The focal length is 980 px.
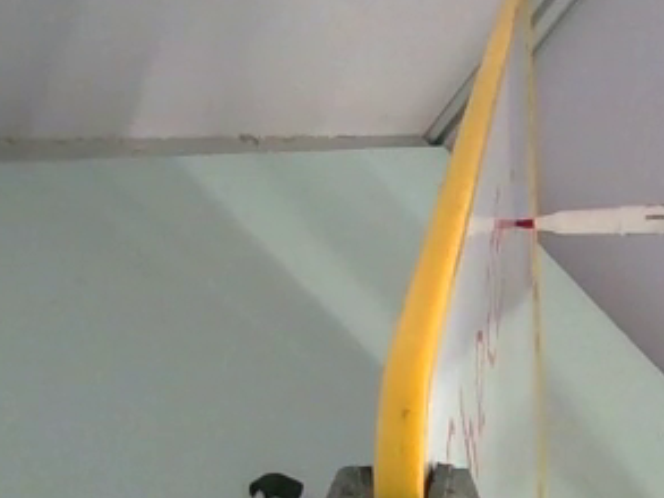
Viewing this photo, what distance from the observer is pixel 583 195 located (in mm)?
898

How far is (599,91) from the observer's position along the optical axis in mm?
880

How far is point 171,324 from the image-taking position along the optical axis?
504mm

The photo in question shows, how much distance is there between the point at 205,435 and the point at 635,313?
0.550 metres

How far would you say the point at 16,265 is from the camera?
0.476 meters

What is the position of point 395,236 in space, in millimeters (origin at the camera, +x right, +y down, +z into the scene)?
(49, -8, 732)

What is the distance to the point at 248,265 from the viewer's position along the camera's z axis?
586mm

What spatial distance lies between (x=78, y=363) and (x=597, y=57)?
598 millimetres

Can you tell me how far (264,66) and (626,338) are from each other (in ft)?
1.318

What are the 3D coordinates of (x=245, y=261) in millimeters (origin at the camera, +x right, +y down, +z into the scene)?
(-49, 9, 590)

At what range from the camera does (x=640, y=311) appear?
2.888 feet

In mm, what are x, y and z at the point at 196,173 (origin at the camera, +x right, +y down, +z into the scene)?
(-83, -46, 634)

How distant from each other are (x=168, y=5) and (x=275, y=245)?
15.1cm

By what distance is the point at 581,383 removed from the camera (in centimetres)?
72.5

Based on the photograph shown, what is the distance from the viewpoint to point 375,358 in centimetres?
58.6

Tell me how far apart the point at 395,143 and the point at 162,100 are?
0.304 m

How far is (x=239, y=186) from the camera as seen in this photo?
0.653 meters
